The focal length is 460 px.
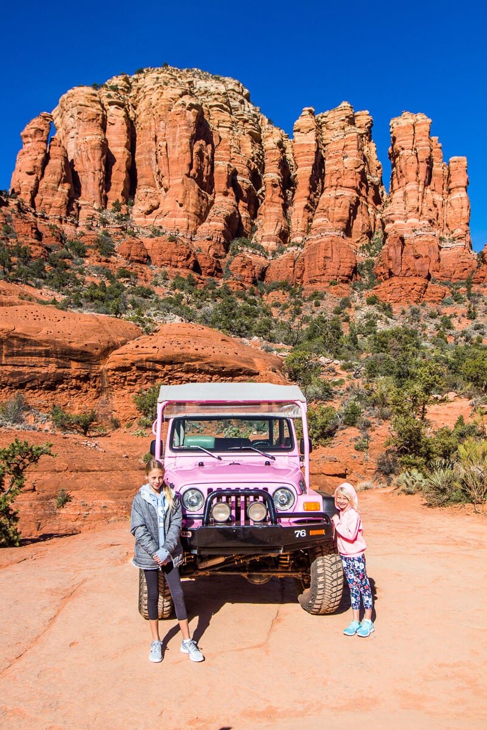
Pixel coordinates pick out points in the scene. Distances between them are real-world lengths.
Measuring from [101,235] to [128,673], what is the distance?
54472mm

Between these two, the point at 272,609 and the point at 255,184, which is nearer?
the point at 272,609

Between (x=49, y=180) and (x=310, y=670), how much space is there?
61.4m

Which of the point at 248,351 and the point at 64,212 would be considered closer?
the point at 248,351

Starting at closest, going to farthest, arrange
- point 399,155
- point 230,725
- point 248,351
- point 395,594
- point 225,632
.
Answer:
point 230,725, point 225,632, point 395,594, point 248,351, point 399,155

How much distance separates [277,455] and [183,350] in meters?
16.3

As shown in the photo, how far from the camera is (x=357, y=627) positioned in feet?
13.7

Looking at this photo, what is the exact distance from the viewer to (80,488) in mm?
10766

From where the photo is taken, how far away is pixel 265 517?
4.25 m

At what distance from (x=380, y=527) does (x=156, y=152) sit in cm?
6190

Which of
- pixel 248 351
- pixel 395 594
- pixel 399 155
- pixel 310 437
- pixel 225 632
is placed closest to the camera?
pixel 225 632

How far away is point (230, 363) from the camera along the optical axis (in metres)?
21.4

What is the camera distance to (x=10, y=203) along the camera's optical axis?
4884cm

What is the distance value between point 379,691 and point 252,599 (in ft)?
6.70

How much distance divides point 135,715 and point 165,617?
159cm

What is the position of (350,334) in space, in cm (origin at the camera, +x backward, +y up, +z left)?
(-4184, 282, -985)

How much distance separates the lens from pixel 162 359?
2112 centimetres

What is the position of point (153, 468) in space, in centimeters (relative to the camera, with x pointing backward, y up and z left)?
(-395, -89, 78)

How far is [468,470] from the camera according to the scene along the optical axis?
34.1 ft

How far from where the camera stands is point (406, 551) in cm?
718

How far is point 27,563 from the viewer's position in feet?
22.0

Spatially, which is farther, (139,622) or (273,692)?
(139,622)

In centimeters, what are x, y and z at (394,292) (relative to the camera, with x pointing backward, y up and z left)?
(-5350, 853, -1766)
